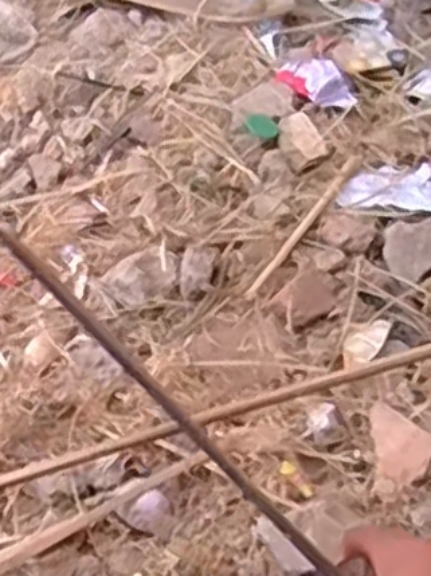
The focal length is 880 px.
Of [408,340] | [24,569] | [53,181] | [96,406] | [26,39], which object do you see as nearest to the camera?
[24,569]

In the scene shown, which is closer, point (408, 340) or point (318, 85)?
point (408, 340)

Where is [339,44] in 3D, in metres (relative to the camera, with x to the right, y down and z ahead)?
(0.168, -0.333, 1.255)

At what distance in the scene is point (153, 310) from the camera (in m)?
0.958

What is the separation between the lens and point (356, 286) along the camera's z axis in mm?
991

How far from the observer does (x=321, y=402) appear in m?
0.887

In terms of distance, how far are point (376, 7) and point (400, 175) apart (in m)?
0.344

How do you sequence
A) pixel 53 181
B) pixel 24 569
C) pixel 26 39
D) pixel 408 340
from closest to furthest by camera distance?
1. pixel 24 569
2. pixel 408 340
3. pixel 53 181
4. pixel 26 39

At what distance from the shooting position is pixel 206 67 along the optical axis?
1214mm

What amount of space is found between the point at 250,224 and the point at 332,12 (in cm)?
43.0

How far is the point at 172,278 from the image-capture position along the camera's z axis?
97.8 cm

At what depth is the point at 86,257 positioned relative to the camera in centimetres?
100.0

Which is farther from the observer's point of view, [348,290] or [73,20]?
[73,20]

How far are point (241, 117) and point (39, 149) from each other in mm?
260

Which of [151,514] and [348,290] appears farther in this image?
[348,290]

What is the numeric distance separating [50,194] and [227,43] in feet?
1.189

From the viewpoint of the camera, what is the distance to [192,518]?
0.817 m

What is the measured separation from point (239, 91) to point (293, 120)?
0.098 meters

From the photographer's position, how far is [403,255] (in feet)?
3.330

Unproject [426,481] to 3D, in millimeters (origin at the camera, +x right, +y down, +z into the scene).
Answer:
(200, 184, 837)

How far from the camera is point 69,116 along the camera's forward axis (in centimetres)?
114.0

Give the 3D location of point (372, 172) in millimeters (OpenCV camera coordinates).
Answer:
(192, -141, 1114)

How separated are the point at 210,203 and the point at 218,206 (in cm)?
1.1
